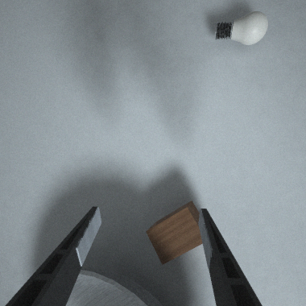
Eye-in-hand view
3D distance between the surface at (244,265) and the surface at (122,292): 11 centimetres
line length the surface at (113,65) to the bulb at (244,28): 14 centimetres
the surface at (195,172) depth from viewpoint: 15 centimetres
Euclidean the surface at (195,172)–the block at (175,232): 5 centimetres
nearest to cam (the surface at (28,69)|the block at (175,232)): the block at (175,232)
